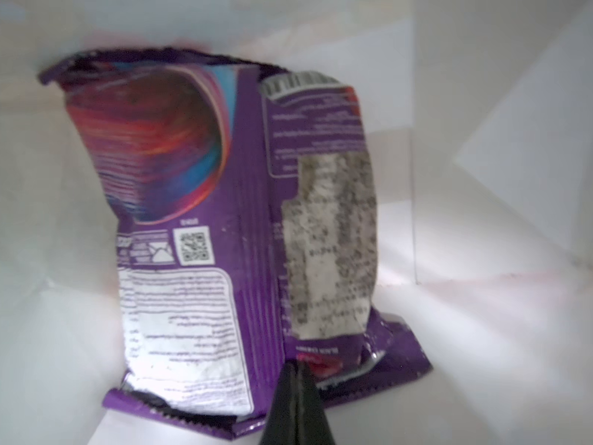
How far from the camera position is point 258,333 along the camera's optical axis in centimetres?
10.7

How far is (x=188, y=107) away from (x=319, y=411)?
0.097 m

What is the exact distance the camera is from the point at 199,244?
0.098 metres

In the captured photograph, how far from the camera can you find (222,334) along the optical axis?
106 millimetres

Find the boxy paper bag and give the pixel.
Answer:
[489,192]

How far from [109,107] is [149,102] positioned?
12mm

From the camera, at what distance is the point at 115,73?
0.272 feet

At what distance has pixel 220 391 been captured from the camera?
0.108 meters

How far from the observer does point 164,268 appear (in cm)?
10.1

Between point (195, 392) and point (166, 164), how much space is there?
92 millimetres

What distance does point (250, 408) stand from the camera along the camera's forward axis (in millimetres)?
110

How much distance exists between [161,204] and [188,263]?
2.4 centimetres

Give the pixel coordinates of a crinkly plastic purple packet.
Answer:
[238, 231]

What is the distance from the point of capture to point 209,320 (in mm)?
105

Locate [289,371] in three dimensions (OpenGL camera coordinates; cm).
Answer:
(-0.2, -4.9, -8.5)

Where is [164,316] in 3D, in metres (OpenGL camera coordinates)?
(-0.057, -0.038, -0.105)
